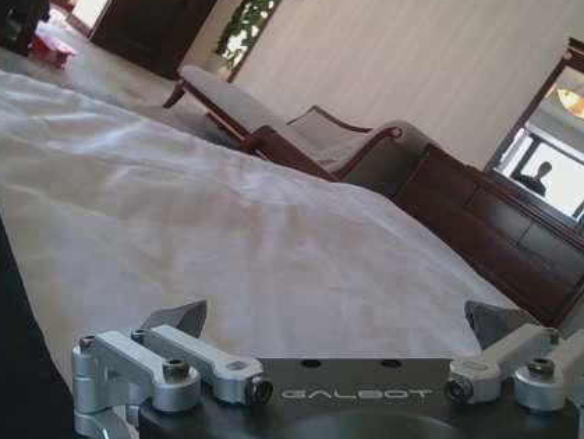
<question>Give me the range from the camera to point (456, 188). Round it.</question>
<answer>3.11m.</answer>
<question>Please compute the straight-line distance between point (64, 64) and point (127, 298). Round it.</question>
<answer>3.63m.</answer>
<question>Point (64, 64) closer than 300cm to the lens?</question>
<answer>No.</answer>
